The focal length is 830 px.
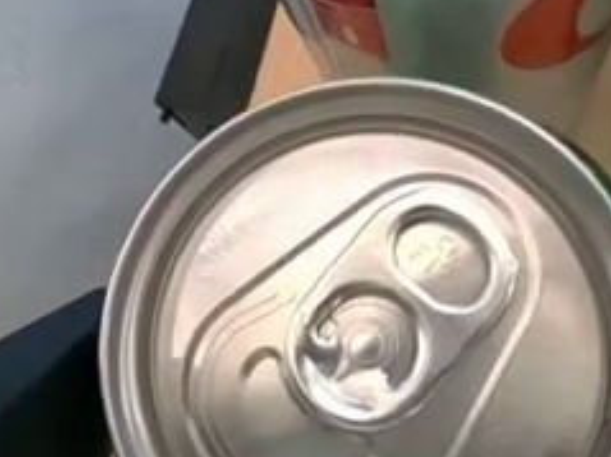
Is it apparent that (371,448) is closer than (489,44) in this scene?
Yes

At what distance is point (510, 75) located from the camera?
0.126 m

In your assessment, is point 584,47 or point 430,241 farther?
point 584,47

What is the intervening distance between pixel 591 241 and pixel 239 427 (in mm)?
39

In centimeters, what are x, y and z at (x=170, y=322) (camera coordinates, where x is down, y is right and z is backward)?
(1.0, -1.4, -8.4)

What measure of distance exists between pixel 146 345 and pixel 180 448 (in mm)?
11

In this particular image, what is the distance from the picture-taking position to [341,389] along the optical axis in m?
0.081

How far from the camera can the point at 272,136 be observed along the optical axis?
8.5 centimetres

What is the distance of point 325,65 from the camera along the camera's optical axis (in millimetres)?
142

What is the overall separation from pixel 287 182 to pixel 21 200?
2.775 ft

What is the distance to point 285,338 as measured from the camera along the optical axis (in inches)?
3.23

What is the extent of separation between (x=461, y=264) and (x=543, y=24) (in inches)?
1.81

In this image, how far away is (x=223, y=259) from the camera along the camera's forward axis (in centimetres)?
8.4

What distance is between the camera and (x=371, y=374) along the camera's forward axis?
81 millimetres

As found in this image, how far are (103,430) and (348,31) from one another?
0.063 meters

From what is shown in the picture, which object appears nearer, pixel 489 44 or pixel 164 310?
pixel 164 310

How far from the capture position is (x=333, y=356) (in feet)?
0.267

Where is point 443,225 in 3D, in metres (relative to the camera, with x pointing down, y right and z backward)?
(0.000, 0.014, -0.083)

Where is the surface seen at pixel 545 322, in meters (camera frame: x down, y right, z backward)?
(0.009, 0.023, -0.081)

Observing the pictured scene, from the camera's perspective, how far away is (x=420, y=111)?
0.084 metres
